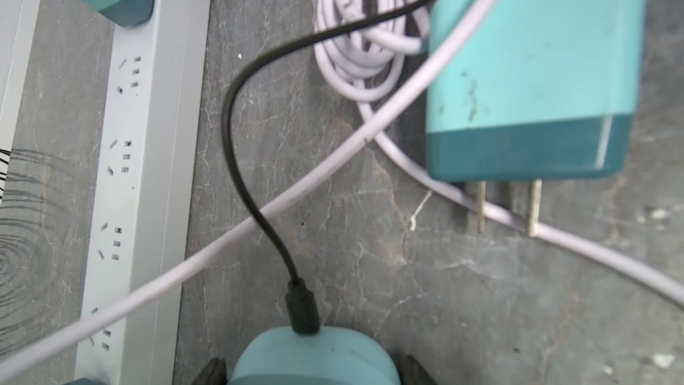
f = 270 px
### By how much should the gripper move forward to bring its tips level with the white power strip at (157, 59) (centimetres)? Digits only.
9.4

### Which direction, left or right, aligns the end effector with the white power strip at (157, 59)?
left

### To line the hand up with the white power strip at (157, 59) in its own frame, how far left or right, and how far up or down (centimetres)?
7.8 left, then 8.9 up

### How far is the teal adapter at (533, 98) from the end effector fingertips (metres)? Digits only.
0.096

